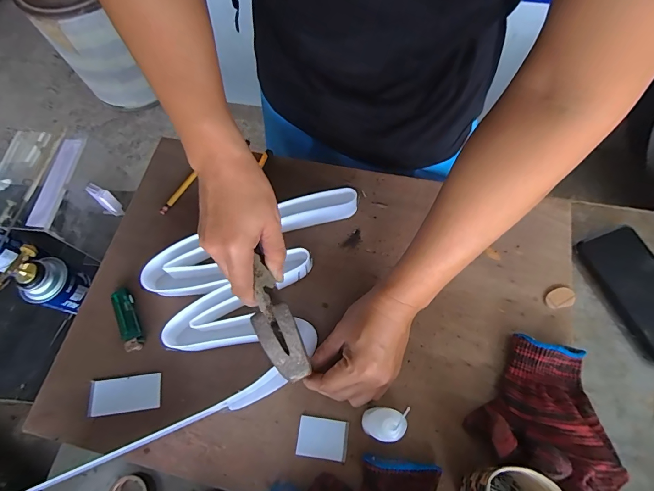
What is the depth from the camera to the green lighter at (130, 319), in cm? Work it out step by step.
Edges: (119, 287), (136, 351)
Physical span across the view ≈ 8.2 cm
Span in pixels = √((136 − 119)² + (351 − 287)²) = 66 px
Focal length ≈ 370 px
Distance from the camera = focal length × physical span ÷ span in pixels = 370 × 8.2 ÷ 66 = 46.0 cm
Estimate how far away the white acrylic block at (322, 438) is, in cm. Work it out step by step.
Edges: (297, 434), (347, 442)
Physical span across the view ≈ 5.5 cm
Span in pixels = √((347 − 297)² + (442 − 434)²) = 51 px
Distance from the camera = focal length × physical span ÷ span in pixels = 370 × 5.5 ÷ 51 = 39.9 cm
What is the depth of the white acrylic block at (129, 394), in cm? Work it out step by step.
Edges: (89, 400), (161, 390)
Physical span across the view ≈ 8.4 cm
Span in pixels = √((161 − 89)² + (400 − 390)²) = 73 px
Distance from the camera = focal length × physical span ÷ span in pixels = 370 × 8.4 ÷ 73 = 42.6 cm
